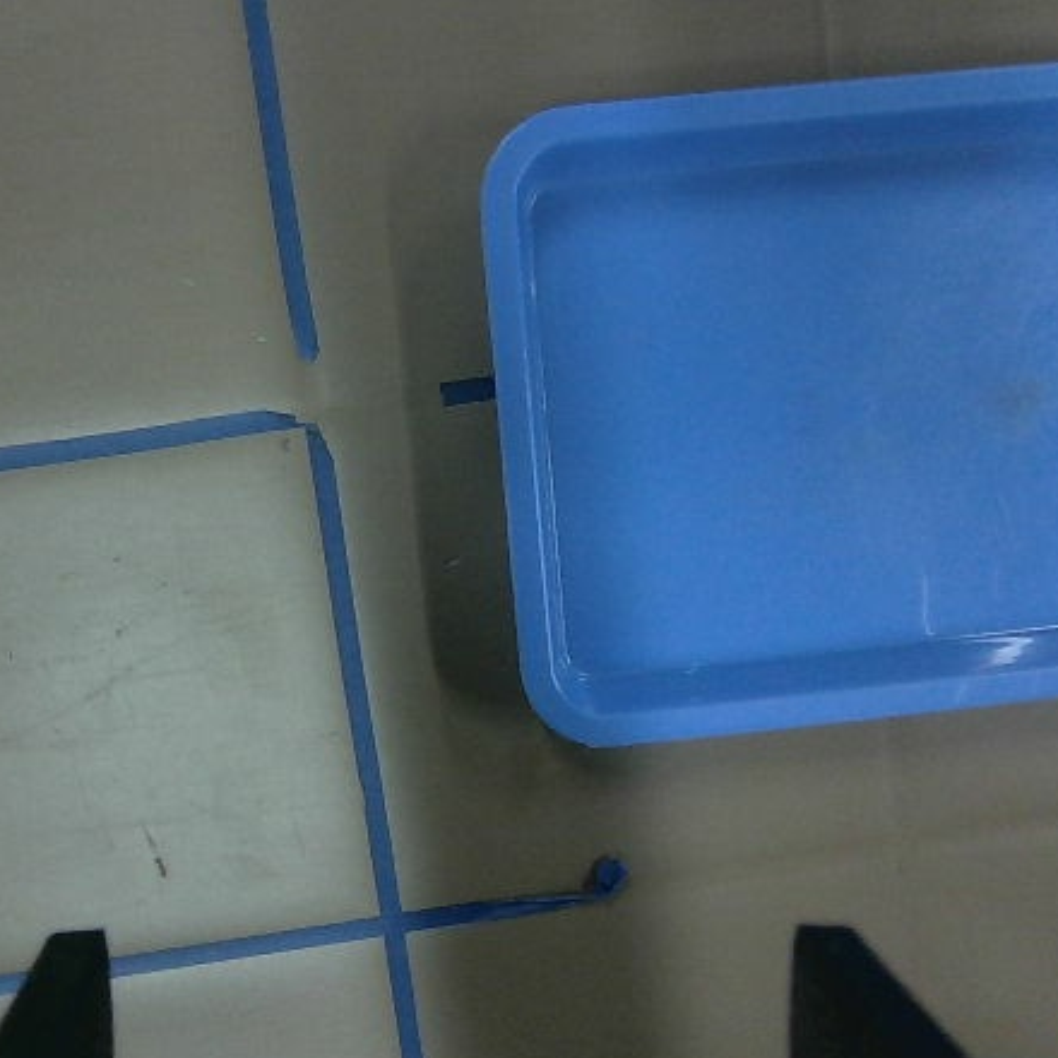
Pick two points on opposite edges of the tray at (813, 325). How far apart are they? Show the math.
Real size: about 26.3 cm
Opposite edges: (802, 87), (856, 718)
Size in the image = sqrt((856 - 802)^2 + (718 - 87)^2) = 633 px
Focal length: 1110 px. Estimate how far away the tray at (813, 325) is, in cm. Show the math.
Distance from the camera = focal length * real size / size in the image = 1110 * 26.3 / 633 = 46.1 cm
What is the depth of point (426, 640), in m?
0.505
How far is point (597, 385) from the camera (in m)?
0.489
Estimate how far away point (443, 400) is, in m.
0.491
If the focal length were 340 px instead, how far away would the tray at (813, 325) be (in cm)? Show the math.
Distance from the camera = focal length * real size / size in the image = 340 * 26.3 / 633 = 14.1 cm
